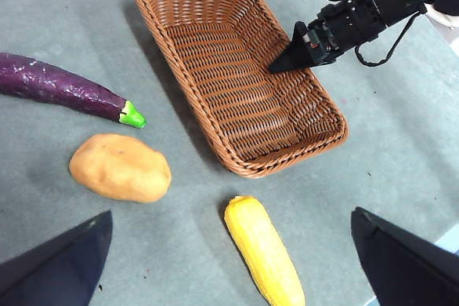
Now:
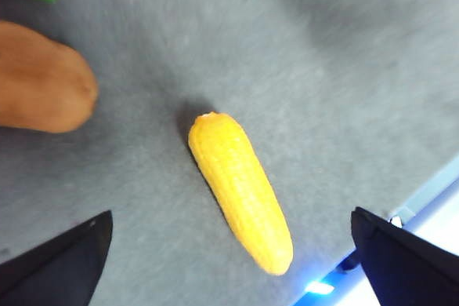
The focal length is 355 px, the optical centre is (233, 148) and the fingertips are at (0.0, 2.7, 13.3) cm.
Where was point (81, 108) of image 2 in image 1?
[163, 186]
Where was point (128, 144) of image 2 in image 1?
[183, 218]
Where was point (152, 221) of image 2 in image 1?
[199, 274]
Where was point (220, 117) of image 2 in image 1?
[247, 198]
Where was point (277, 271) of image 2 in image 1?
out of view
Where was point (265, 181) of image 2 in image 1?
[280, 243]
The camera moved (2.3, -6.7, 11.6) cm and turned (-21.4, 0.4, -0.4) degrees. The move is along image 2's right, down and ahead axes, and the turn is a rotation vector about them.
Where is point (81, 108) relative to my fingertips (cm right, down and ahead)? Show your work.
Match in image 1: (163, 186)
Lens distortion: small
Corrected for the turn = (163, 186) rotated by (21.4, -0.4, 0.4) degrees = (158, 50)
Shift in x = 158 - 81 = 77 px
Pixels from centre = 158 - 233 = -75 px
Depth = (focal length * move right - pixels from centre * move ahead) / shift = (355 * 2.3 - (-75) * 11.6) / 77 = (816.5 - (-870)) / 77 = 1686.5 / 77 = 21.9 cm
Right of the camera = (x - centre x) * depth / focal length = (81 - 233) * 21.9 / 355 = -9.4 cm
Down from the camera = (y - centre y) * depth / focal length = (108 - 148) * 21.9 / 355 = -2.5 cm
From the fingertips = (right, down, depth) - fingertips = (-9.4, -2.5, 21.9) - (0.0, 2.7, 13.3) = (-9.4, -5.2, 8.6) cm
Between the fingers? no
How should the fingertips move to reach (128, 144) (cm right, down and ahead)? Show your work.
Match in image 1: (183, 218)
Lens distortion: small
Corrected for the turn = (183, 218) rotated by (21.4, -0.4, 0.4) degrees = (181, 83)
Shift in y = 83 - 144 = -61 px
Pixels from centre = 83 - 148 = -65 px
Depth = (focal length * move down - pixels from centre * move ahead) / shift = (355 * (-6.7) - (-65) * 11.6) / (-61) = (-2378.5 - (-754)) / (-61) = -1624.5 / (-61) = 26.6 cm
Right of the camera = (x - centre x) * depth / focal length = (128 - 233) * 26.6 / 355 = -7.9 cm
Down from the camera = (y - centre y) * depth / focal length = (144 - 148) * 26.6 / 355 = -0.3 cm
From the fingertips = (right, down, depth) - fingertips = (-7.9, -0.3, 26.6) - (0.0, 2.7, 13.3) = (-7.9, -3.0, 13.3) cm
Between the fingers? no
